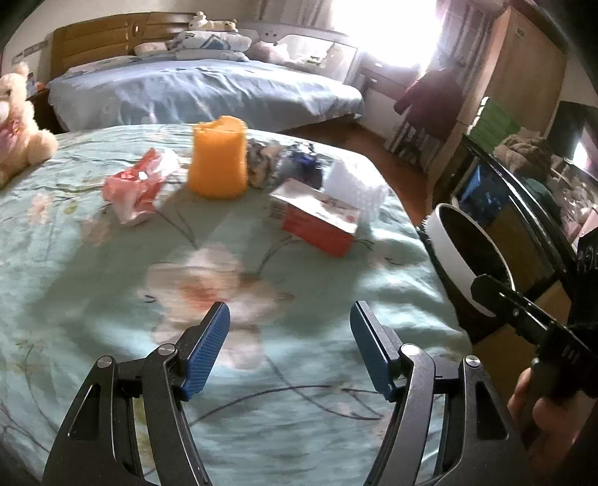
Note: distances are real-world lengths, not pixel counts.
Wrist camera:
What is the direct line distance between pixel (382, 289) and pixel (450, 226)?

249mm

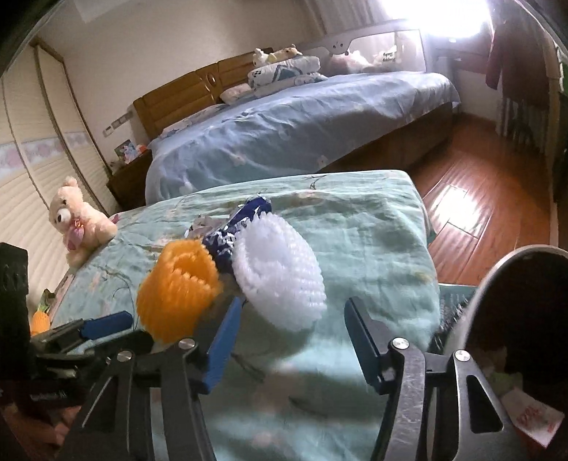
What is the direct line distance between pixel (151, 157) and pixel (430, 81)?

2261mm

